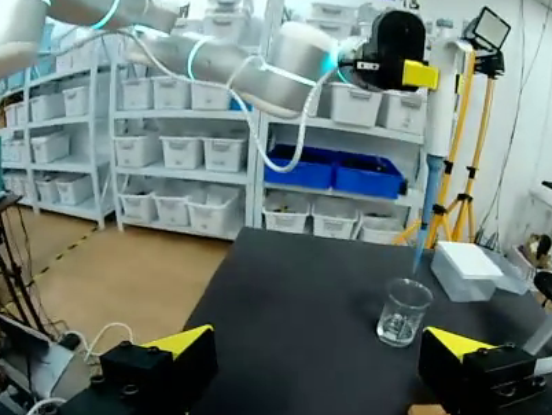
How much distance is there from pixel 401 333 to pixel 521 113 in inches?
102.42

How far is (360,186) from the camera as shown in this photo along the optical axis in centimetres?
168.4

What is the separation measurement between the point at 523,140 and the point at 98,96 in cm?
372.1

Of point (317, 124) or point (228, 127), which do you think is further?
point (228, 127)

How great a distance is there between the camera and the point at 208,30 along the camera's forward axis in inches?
63.71

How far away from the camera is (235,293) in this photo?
461 millimetres

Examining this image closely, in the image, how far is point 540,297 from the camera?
4.992 ft

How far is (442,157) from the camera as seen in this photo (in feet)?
0.83

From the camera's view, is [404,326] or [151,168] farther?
[151,168]

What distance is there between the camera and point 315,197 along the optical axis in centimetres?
208.5

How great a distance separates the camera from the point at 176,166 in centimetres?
197.5

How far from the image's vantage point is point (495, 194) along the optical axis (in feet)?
6.65

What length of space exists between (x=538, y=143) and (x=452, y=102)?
274.0 cm

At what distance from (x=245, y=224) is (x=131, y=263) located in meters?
0.89

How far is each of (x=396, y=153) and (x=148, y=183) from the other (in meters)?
2.07

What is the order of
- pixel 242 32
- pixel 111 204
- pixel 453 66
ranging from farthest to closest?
pixel 111 204, pixel 242 32, pixel 453 66

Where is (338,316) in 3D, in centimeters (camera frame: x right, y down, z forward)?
(9.4, 16.8, 41.7)

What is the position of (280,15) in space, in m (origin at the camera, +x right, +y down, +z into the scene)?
(-0.017, -1.156, 1.476)

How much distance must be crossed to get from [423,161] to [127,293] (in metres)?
2.27

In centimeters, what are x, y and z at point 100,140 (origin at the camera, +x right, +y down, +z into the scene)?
(-168.7, -65.1, 235.2)

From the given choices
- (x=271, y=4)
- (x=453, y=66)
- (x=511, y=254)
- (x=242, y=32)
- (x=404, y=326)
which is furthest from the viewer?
(x=511, y=254)

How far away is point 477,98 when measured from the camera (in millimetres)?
1790
